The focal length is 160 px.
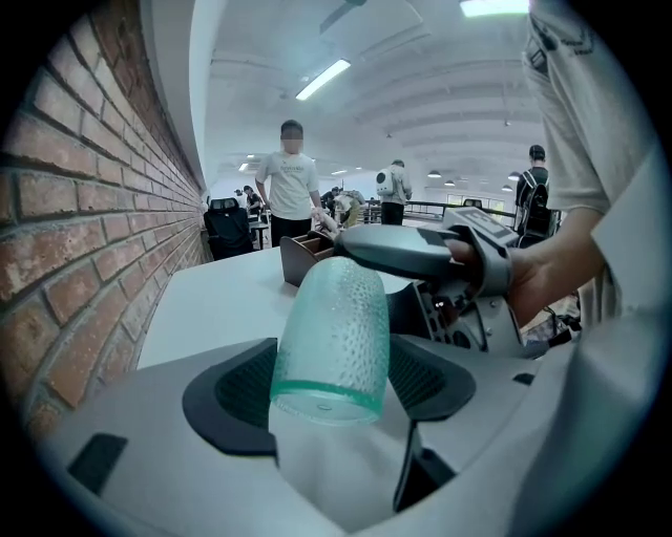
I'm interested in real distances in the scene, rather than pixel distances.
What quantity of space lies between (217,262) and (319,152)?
3813 millimetres

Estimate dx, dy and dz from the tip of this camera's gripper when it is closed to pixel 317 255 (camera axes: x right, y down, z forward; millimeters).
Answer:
(-43, -75, 231)

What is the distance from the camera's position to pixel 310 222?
4.458ft

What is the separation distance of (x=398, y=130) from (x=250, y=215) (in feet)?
14.443

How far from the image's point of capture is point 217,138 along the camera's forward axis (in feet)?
6.648

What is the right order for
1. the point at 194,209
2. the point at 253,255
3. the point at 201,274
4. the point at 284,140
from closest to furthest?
the point at 201,274, the point at 253,255, the point at 284,140, the point at 194,209

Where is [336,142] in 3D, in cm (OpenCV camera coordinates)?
(7.4, -303.3, 329.4)

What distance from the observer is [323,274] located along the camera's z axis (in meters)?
0.100

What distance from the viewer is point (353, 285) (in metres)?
0.094

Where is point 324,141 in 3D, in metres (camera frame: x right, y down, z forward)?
(-0.202, -2.948, 3.162)

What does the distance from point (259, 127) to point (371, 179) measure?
10.822 feet

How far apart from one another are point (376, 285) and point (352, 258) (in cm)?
2.3

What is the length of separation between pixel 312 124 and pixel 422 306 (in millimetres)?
4198

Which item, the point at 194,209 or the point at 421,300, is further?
the point at 194,209

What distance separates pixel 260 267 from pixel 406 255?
48.7cm

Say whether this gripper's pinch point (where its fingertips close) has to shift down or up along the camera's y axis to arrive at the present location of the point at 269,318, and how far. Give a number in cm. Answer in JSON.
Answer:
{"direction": "down", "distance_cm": 4.5}

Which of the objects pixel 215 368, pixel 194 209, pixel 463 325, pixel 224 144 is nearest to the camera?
pixel 215 368

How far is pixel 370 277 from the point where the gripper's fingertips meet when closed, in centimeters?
4.9

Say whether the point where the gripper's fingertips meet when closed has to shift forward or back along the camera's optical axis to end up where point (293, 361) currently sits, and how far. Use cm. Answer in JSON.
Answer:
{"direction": "back", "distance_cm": 4.4}

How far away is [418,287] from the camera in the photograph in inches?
5.43

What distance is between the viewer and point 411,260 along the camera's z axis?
0.091 metres

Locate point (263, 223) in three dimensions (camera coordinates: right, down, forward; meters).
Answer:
(-0.862, -0.509, 1.806)

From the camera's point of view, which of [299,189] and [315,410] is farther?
[299,189]

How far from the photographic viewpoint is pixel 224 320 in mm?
258

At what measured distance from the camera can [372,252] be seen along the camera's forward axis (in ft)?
0.305

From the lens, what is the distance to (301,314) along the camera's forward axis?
0.085 metres
